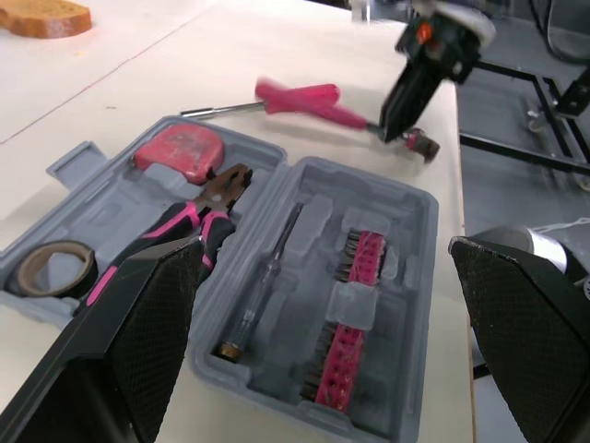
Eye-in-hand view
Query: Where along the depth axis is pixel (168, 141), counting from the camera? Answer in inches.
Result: 11.6 inches
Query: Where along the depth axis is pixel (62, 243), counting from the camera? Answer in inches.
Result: 8.9 inches
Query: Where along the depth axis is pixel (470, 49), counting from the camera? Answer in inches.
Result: 11.1 inches
